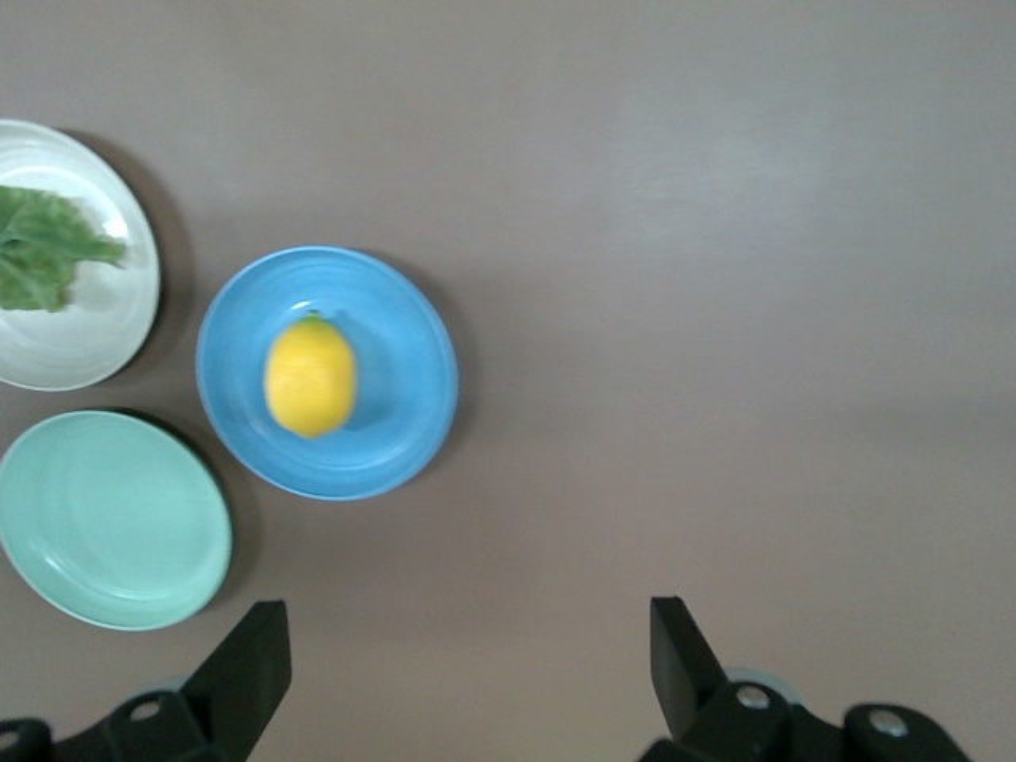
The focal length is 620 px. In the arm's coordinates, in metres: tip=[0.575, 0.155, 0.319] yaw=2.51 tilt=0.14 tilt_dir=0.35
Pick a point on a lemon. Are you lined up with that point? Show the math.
Lemon: pixel (310, 377)
Going straight down, the gripper lands at: (526, 363)
Offset right in the image ≈ -0.149 m
Offset up in the image ≈ 0.002 m
Image right, in the arm's axes = (cos(yaw), sin(yaw)) = (cos(2.51), sin(2.51)) = (-0.807, 0.590)
Image up, in the arm's axes = (-sin(yaw), cos(yaw)) = (-0.590, -0.807)
Move = offset right * image right + offset up * image up = -0.149 * (-0.807, 0.590) + 0.002 * (-0.590, -0.807) = (0.119, -0.090) m
Target = tip + move = (0.575, 0.155) + (0.119, -0.090) = (0.694, 0.065) m
Distance to move = sqrt(0.119^2 + (-0.090)^2) = 0.149 m
Lined up (within 0.02 m)? 0.149 >= 0.02, so no
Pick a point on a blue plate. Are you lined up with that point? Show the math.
Blue plate: pixel (405, 413)
Going straight down, the gripper lands at: (526, 363)
Offset right in the image ≈ -0.095 m
Offset up in the image ≈ -0.039 m
Image right, in the arm's axes = (cos(yaw), sin(yaw)) = (cos(2.51), sin(2.51)) = (-0.807, 0.590)
Image up, in the arm's axes = (-sin(yaw), cos(yaw)) = (-0.590, -0.807)
Move = offset right * image right + offset up * image up = -0.095 * (-0.807, 0.590) + (-0.039) * (-0.590, -0.807) = (0.100, -0.025) m
Target = tip + move = (0.575, 0.155) + (0.100, -0.025) = (0.675, 0.130) m
Distance to move = sqrt(0.100^2 + (-0.025)^2) = 0.103 m
Lined up (within 0.02 m)? 0.103 >= 0.02, so no
